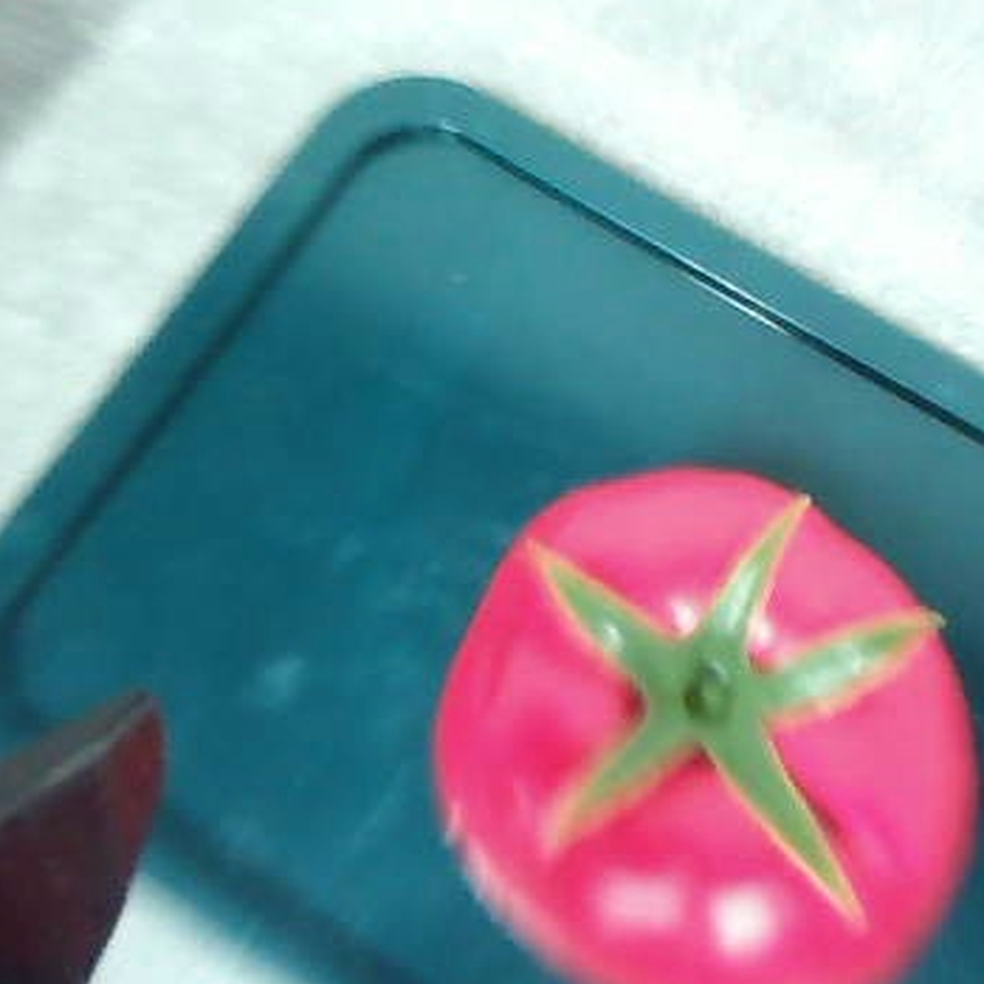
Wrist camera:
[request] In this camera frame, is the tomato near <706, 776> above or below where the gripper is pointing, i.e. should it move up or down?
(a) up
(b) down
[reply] b
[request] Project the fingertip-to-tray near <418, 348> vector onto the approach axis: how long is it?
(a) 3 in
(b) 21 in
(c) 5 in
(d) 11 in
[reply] c
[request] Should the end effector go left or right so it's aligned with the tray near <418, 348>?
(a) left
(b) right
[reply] a
